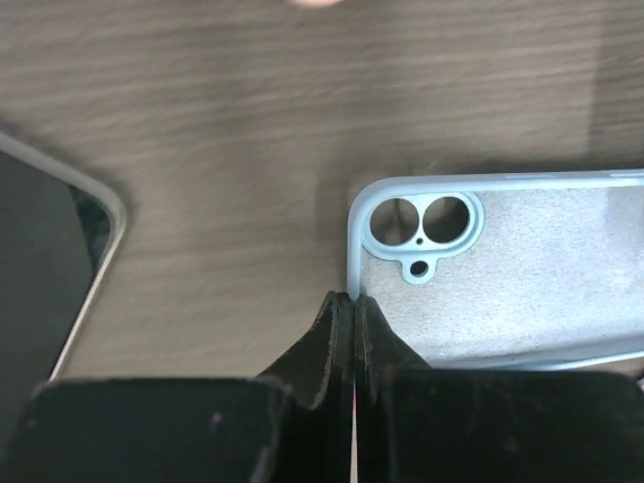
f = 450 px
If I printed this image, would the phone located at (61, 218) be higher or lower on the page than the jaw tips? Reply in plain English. The phone located at (61, 218) is higher in the image.
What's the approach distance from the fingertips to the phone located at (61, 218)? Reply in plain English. Around 18 millimeters to go.
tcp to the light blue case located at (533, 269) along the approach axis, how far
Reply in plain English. Roughly 19 millimeters ahead of the tips.
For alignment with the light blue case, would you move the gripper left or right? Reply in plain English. Should be right.
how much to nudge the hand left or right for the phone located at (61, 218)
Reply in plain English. Roughly 93 millimeters left.
